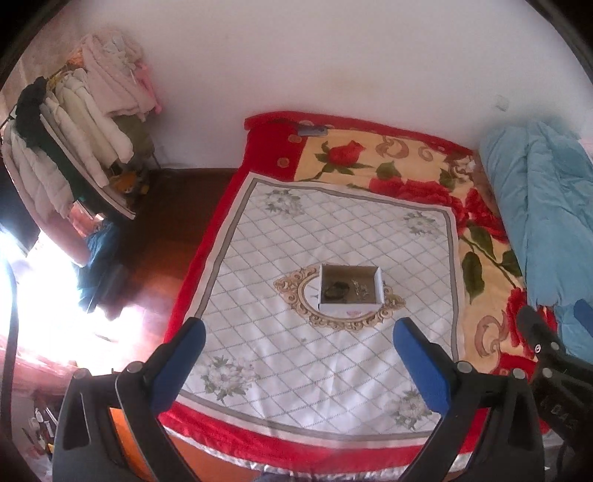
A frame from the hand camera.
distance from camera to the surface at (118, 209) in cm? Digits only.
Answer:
101.3
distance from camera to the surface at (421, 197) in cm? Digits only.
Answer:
84.7
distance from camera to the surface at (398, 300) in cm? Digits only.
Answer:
63.9
